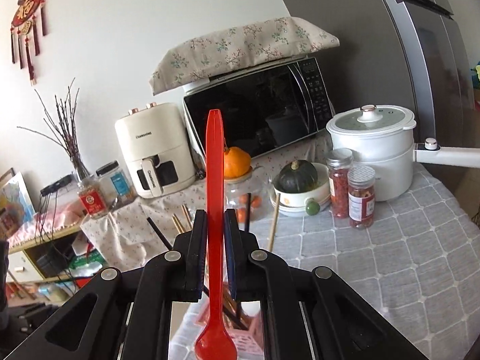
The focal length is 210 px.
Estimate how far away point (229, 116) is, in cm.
56.9
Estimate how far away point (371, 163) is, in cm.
33.2
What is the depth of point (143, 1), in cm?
70.5
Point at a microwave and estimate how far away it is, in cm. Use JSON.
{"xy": [272, 105], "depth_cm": 57.8}
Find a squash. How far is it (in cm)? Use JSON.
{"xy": [298, 177], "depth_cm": 44.8}
